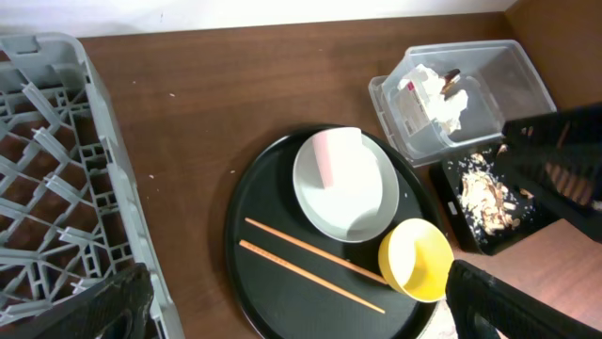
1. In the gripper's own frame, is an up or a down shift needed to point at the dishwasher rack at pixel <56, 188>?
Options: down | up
down
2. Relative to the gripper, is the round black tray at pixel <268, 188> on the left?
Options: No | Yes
Yes
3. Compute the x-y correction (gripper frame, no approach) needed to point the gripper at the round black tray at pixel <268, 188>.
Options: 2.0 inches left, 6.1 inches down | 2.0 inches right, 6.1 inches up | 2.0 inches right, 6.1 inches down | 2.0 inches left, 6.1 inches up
2.0 inches left, 6.1 inches down
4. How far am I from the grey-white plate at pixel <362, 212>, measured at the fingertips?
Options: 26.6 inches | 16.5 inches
16.5 inches
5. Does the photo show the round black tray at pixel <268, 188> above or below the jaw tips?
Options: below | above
above
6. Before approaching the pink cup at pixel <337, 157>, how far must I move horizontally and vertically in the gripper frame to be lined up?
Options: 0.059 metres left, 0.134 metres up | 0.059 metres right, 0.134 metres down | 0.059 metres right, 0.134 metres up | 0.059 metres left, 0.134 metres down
0.059 metres right, 0.134 metres down
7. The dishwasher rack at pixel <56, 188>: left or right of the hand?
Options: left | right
left
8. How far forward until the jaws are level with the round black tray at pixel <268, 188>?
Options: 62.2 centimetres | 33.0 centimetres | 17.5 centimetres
33.0 centimetres
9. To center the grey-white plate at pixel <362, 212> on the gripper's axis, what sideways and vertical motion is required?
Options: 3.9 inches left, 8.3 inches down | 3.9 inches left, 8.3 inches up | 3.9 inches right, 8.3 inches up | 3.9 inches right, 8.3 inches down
3.9 inches right, 8.3 inches down
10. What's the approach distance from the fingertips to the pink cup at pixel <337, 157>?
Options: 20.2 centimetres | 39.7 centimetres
39.7 centimetres
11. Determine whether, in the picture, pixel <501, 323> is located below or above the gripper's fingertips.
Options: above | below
below
